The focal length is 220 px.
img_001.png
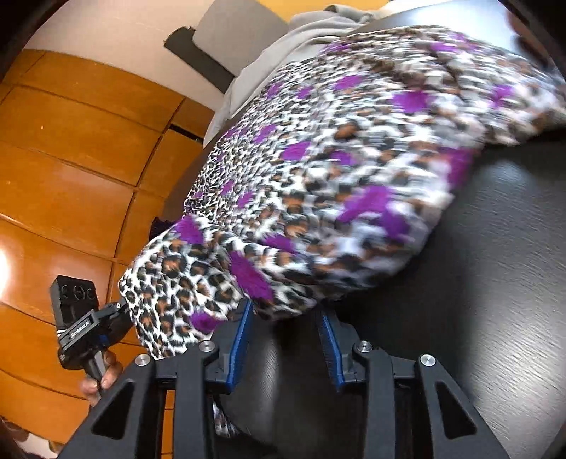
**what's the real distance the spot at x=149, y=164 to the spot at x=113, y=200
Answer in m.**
Around 0.298 m.

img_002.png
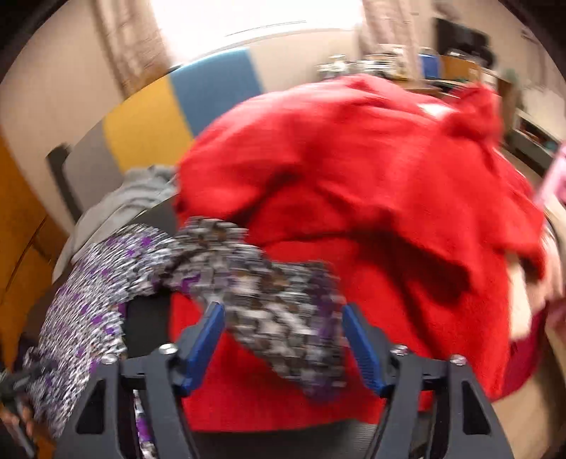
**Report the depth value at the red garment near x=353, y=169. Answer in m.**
0.153 m.

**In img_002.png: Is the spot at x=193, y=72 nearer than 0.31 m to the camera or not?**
Nope.

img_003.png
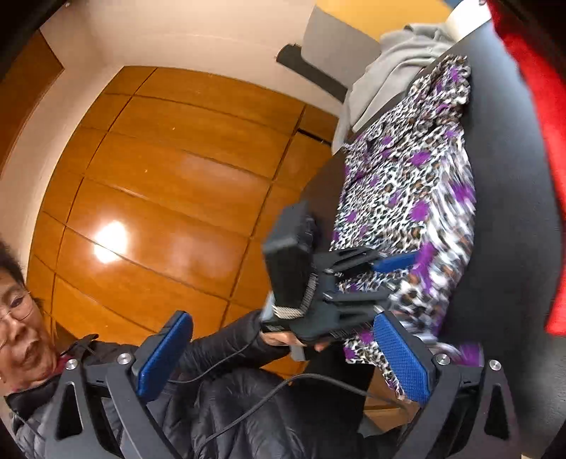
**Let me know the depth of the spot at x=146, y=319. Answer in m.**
Depth: 1.001 m.

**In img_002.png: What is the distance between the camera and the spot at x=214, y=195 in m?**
Depth: 0.219 m.

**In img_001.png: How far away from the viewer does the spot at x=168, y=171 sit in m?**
Maybe 1.081 m.

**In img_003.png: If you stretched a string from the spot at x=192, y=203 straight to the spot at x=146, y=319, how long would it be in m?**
They're about 0.703 m apart.

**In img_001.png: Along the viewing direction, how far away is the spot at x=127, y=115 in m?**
Estimated at 0.889 m.

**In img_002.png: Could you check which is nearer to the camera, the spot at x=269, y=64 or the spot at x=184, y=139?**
Closer: the spot at x=184, y=139

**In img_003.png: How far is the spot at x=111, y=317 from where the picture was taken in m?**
It's 0.937 m away.

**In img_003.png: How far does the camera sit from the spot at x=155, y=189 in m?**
Roughly 1.104 m.

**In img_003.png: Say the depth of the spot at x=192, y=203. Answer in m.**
The camera is 1.143 m from the spot at x=192, y=203.

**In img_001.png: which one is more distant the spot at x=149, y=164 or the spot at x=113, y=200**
Farther: the spot at x=149, y=164

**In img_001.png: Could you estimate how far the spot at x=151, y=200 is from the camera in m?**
Its depth is about 0.998 m.

